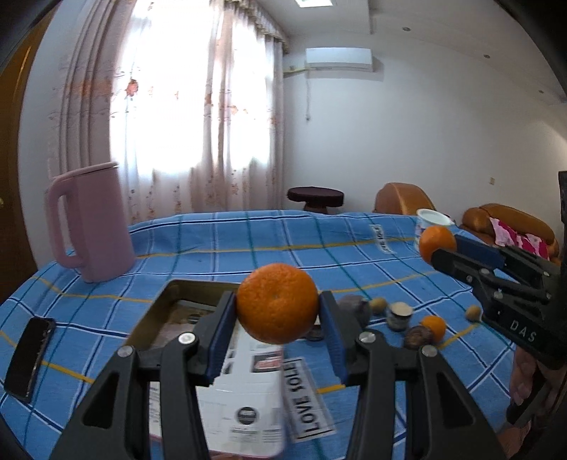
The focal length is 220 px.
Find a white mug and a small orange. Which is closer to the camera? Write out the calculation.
White mug: pixel (428, 218), depth: about 43.3 cm
Small orange: pixel (278, 296), depth: about 10.5 cm
Comparison: 10.5 < 43.3
Closer: small orange
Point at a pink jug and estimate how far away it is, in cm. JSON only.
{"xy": [99, 234], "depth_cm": 29.3}
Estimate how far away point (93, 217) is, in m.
0.277
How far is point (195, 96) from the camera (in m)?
1.080
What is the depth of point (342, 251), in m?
0.453
